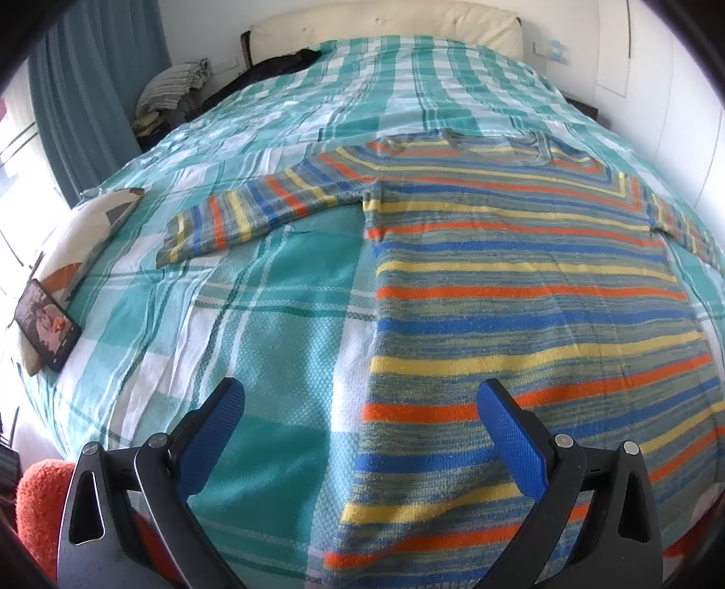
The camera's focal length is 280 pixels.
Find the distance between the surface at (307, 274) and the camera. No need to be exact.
That's 0.21 meters.
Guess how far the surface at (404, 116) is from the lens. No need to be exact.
That's 0.40 meters.
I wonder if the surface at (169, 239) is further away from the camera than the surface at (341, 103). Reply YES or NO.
NO
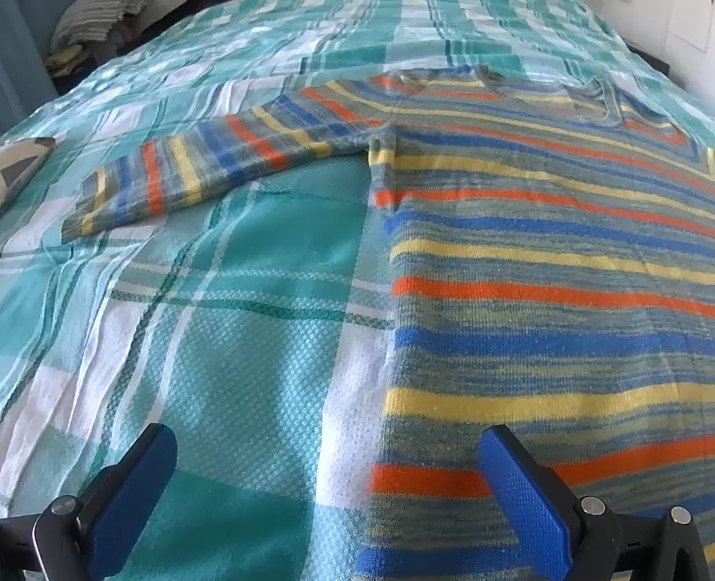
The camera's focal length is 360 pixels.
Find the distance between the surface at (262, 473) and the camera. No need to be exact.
That's 0.11 meters.
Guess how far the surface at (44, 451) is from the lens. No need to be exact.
That's 0.11 meters.
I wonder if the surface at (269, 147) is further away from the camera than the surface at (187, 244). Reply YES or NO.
YES
